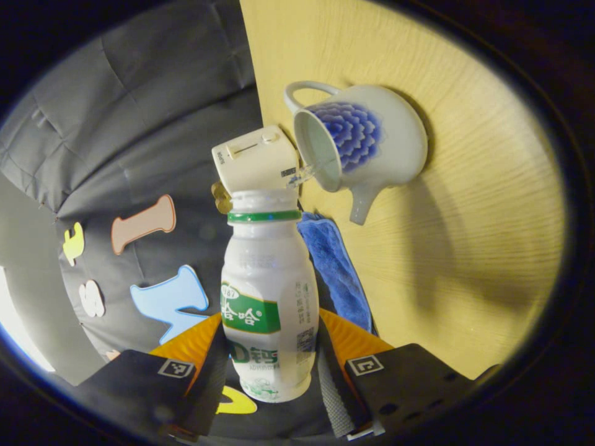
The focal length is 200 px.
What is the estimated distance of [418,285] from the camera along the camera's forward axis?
17.9cm

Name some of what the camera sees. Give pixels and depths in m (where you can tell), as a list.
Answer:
- white toaster (253, 158): 0.398 m
- teapot (359, 145)
- wooden counter (464, 236)
- water bottle (270, 297)
- blue cloth (335, 266): 0.383 m

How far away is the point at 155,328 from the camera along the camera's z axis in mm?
450

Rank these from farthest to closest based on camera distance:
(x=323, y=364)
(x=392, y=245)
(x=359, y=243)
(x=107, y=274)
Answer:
1. (x=107, y=274)
2. (x=359, y=243)
3. (x=392, y=245)
4. (x=323, y=364)

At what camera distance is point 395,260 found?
0.22m

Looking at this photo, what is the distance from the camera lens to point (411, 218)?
166mm

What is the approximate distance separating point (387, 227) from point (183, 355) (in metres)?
0.22

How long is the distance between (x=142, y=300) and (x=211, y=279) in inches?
11.09

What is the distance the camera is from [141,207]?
0.57 metres

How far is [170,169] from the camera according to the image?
1.977 ft

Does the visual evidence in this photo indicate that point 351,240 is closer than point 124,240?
Yes

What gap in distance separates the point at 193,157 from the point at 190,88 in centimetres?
34.7

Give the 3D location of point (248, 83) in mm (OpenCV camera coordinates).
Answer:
(-171, -646, 603)

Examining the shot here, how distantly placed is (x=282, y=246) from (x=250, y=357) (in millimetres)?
76

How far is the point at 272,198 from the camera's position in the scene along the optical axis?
92 mm

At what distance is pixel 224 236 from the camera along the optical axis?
0.56 metres

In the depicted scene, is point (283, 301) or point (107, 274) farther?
point (107, 274)

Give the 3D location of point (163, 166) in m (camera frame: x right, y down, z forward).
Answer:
(-0.490, -0.247, 0.598)
